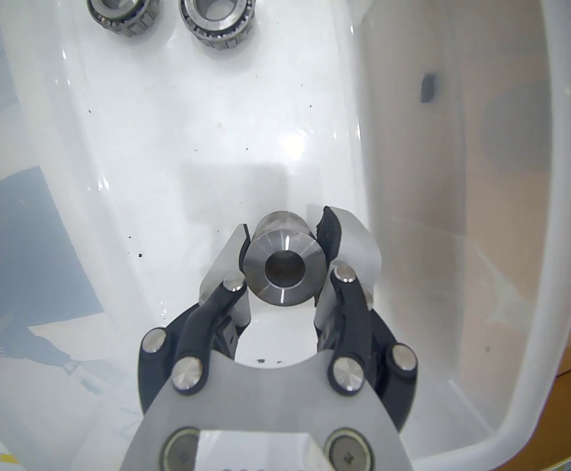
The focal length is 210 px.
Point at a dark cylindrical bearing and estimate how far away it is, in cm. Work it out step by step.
Location: (219, 33)
Opposite edges: (185, 24), (251, 24)
Size in the image = 251 - 185 = 66 px
True size ≈ 3.3 cm
Depth = focal length * true size / size in the image = 210 * 3.3 / 66 = 10.5 cm
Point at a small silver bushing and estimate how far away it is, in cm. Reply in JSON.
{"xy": [284, 260], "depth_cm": 10.4}
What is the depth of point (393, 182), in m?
0.11
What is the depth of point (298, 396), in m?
0.05
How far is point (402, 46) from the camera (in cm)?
7.9
